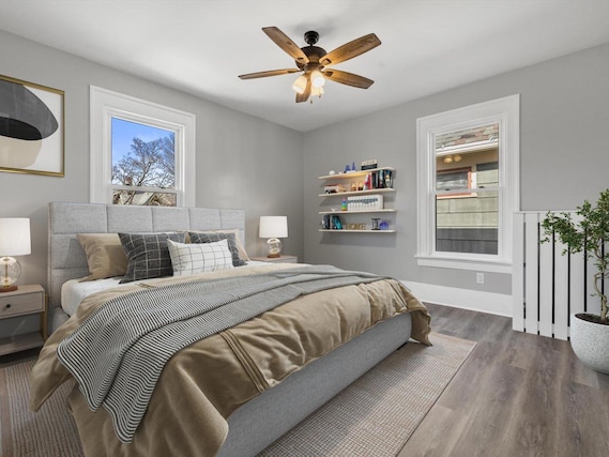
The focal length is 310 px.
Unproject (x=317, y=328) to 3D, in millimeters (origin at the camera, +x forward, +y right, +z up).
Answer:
(1615, 66, -511)

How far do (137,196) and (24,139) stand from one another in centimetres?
104

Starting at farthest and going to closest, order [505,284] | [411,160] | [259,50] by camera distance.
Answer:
[411,160]
[505,284]
[259,50]

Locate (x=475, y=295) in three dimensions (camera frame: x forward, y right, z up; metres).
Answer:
(3.70, 2.01, -0.79)

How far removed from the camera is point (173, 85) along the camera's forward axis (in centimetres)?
361

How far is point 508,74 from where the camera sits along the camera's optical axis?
340 cm

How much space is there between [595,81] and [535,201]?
46.5 inches

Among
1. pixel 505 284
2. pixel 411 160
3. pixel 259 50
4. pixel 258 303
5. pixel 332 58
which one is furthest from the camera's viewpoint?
pixel 411 160

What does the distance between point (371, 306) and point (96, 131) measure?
3.08 metres

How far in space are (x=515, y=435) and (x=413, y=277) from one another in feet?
8.78

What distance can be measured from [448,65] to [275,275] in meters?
2.81

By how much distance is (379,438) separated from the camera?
154cm

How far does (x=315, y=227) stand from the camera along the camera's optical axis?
5.29m

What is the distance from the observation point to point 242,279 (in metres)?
2.08

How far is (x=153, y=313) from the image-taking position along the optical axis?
1.37 m

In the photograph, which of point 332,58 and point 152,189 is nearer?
point 332,58

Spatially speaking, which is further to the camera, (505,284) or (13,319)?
(505,284)

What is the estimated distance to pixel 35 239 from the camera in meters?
2.78

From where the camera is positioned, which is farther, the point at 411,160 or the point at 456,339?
the point at 411,160

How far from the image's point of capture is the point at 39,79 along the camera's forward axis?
9.15 ft

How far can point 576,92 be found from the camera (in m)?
3.03

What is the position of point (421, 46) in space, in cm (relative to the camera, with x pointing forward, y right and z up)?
(287, 106, 166)

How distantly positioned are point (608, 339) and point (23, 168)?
186 inches
